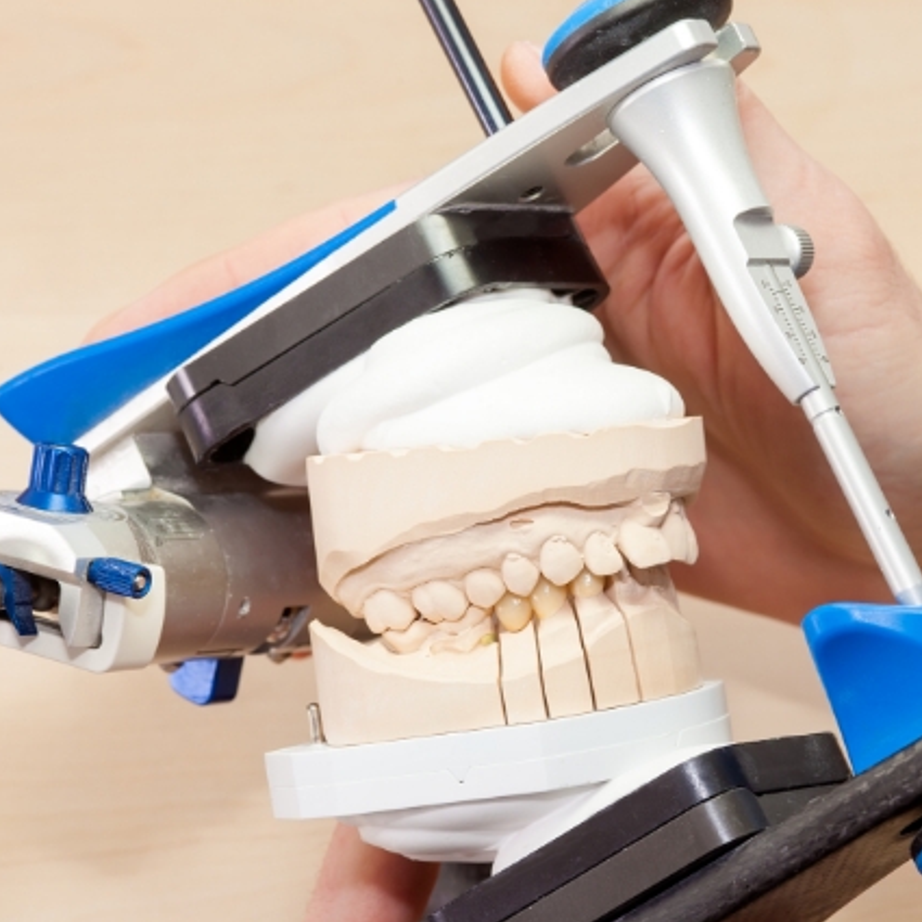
the dental model seen at x=500, y=552 depth from viewpoint ... 340mm
breadth of the dental model seen at x=500, y=552 ... 56mm
the white mounting plate seen at x=491, y=760 depth ... 338mm
the black metal plate seen at x=374, y=311 real-world length ... 70mm
est. distance the blue anodized part seen at x=139, y=352 to the black metal plate seen at x=374, y=311 ... 49mm
